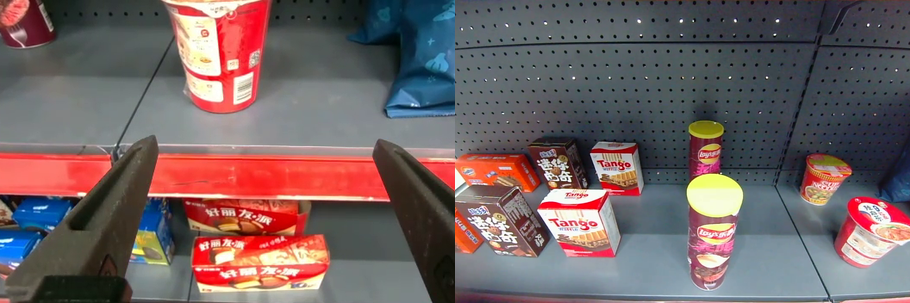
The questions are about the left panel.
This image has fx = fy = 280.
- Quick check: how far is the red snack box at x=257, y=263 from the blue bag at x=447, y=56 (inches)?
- 14.9 inches
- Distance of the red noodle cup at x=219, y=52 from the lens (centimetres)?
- 23.0 centimetres
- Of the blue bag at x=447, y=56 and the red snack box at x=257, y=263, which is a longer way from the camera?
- the red snack box
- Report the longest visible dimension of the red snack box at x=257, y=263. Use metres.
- 0.231 metres
